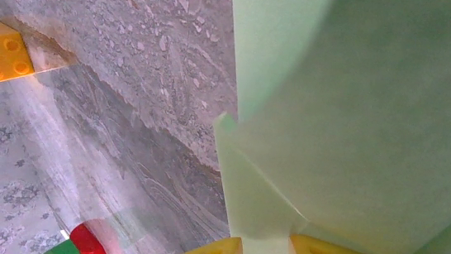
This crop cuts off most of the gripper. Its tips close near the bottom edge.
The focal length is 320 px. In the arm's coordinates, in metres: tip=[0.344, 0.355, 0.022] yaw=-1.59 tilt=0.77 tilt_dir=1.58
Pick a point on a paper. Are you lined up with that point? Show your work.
Paper: pixel (371, 95)
Where the gripper would land if lowered straight down: (278, 243)
Gap right in the image ≈ 0.022 m
Gap up in the image ≈ 0.052 m
Image right, in the arm's axes = (cos(yaw), sin(yaw)) = (cos(-1.59), sin(-1.59)) = (-0.019, -1.000)
Image up, in the arm's axes = (-sin(yaw), cos(yaw)) = (1.000, -0.019)
Move = gap right · image right + gap up · image up = 0.022 · (-0.019, -1.000) + 0.052 · (1.000, -0.019) = (0.052, -0.023) m
Target = tip + move = (0.344, 0.355) + (0.052, -0.023) = (0.396, 0.332) m
Distance to move = √(0.052² + (-0.023)²) = 0.057 m
Lined up (within 0.02 m)? 0.057 ≥ 0.02, so no
